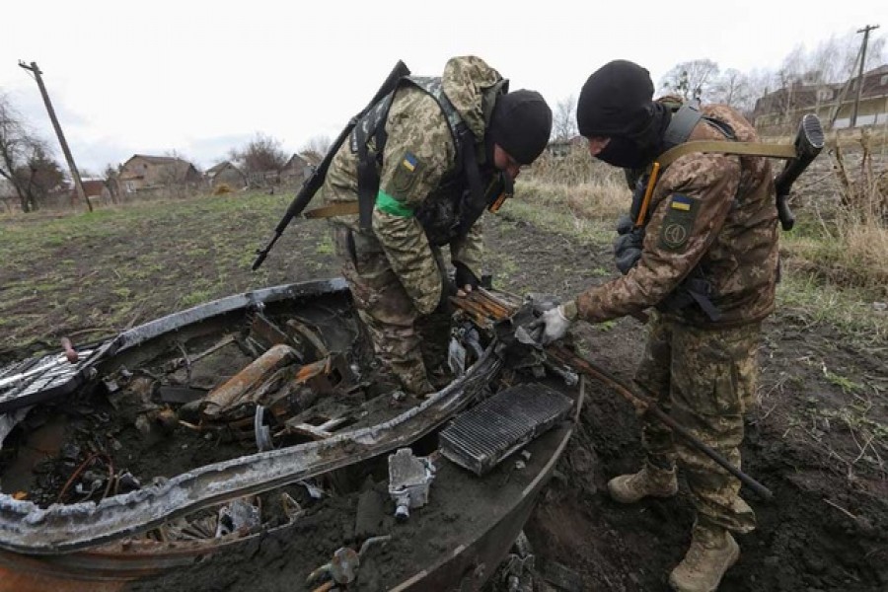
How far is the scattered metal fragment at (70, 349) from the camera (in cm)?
245.1
